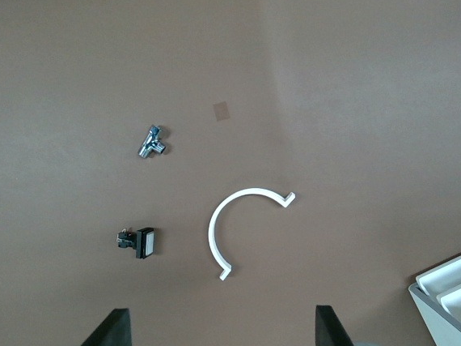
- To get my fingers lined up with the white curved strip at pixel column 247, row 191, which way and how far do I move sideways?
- 1.6 centimeters right
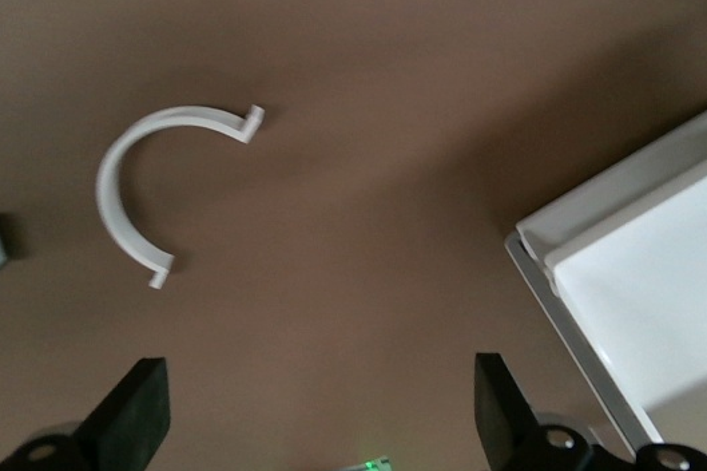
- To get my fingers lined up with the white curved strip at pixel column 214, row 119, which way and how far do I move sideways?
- 10.6 centimeters left
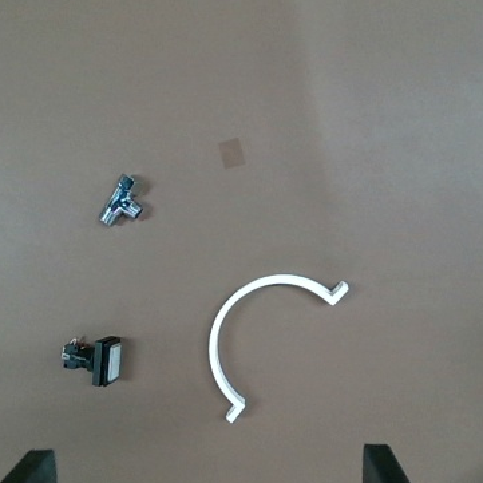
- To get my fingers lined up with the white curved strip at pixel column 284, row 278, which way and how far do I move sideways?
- 5.3 centimeters right
